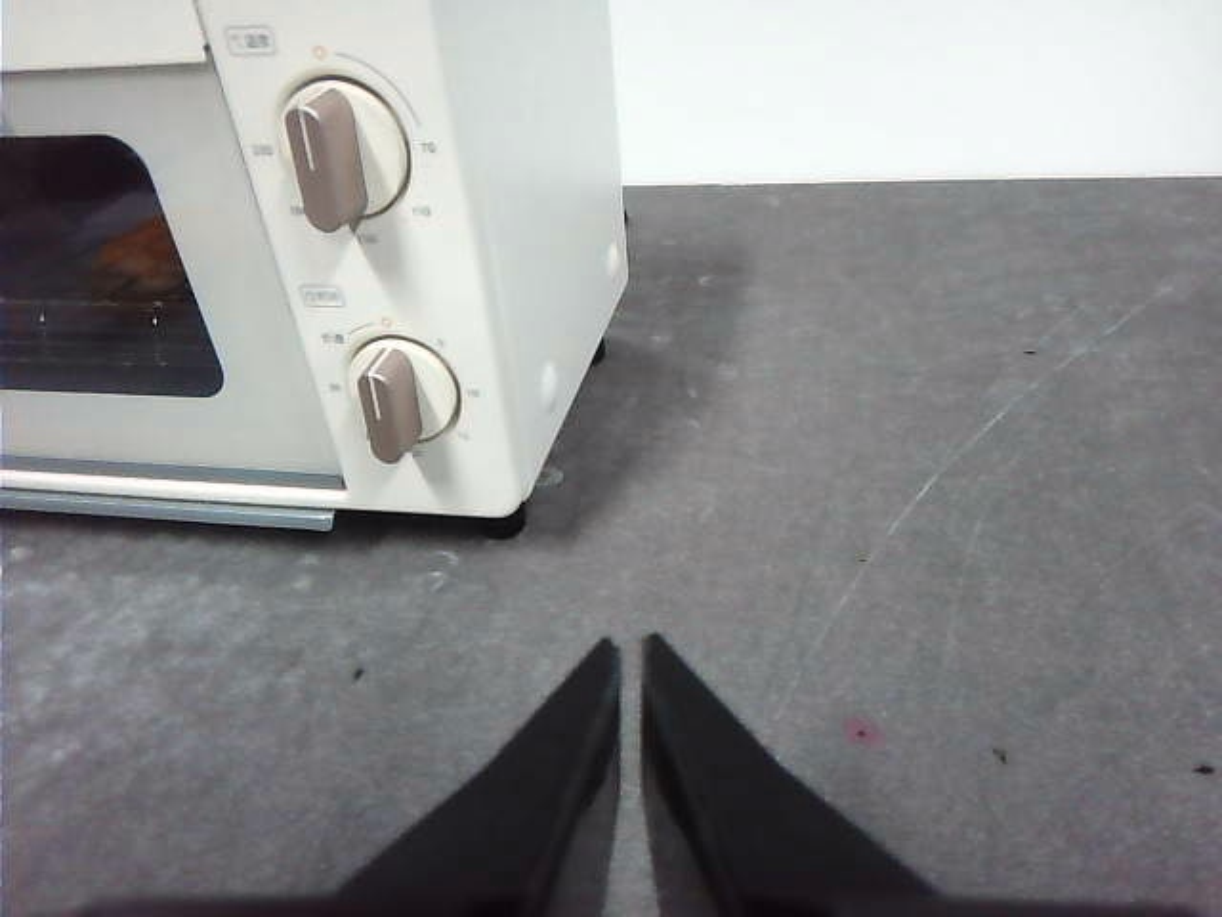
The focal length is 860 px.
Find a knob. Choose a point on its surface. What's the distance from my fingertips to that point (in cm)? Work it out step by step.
Where the fingertips would meet: pixel (633, 662), depth ≈ 12.3 cm
Knob: pixel (346, 142), depth ≈ 22.5 cm
Ahead = object depth - fingertip depth = 22.5 - 12.3 = 10.2 cm
Right of the fingertips ≈ -7.4 cm
Down from the fingertips ≈ -11.1 cm
Distance = √(ahead² + right² + down²) = √(10.2² + (-7.4)² + (-11.1)²) = 16.8 cm
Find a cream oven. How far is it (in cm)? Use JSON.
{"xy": [316, 268], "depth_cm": 25.7}
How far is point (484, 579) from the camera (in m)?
0.317
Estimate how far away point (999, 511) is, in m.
0.331
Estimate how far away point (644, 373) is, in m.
0.440
